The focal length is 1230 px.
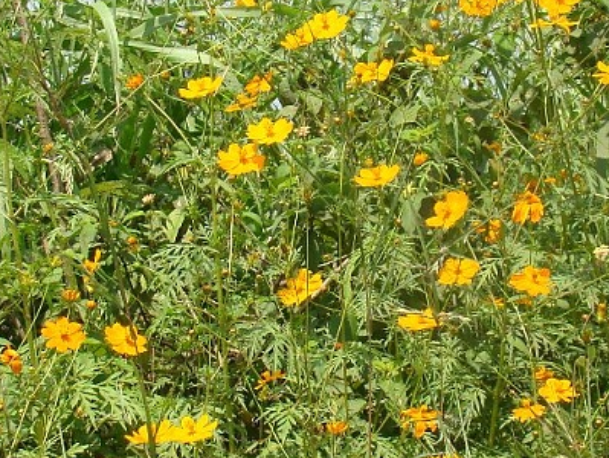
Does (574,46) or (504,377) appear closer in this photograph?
(504,377)

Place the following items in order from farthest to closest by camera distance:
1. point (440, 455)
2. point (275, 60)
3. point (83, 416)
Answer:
1. point (275, 60)
2. point (83, 416)
3. point (440, 455)

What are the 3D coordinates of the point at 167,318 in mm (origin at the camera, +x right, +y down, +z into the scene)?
(-205, 133, 1834)

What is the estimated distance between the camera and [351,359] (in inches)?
66.2

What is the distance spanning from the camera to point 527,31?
7.32 feet

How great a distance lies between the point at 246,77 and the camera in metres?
2.26

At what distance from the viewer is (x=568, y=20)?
2.16 meters

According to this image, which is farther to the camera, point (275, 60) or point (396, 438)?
point (275, 60)

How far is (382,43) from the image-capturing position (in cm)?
210

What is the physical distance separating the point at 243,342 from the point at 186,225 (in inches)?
16.2

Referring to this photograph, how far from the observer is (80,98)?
92.5 inches

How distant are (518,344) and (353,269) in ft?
0.84

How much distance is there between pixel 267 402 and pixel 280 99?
583 mm

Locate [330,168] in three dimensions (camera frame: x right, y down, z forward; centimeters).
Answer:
(4, -10, 197)

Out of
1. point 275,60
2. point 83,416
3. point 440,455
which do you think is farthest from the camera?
point 275,60

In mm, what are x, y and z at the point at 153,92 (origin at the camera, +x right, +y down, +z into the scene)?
(-280, -253, 2283)

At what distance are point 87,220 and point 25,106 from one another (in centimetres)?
30

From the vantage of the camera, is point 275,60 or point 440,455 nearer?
point 440,455

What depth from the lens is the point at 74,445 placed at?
1778mm

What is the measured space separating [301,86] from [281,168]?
265mm

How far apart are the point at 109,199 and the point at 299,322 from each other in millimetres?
561

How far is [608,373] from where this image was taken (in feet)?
5.90

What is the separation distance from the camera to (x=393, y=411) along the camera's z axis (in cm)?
164
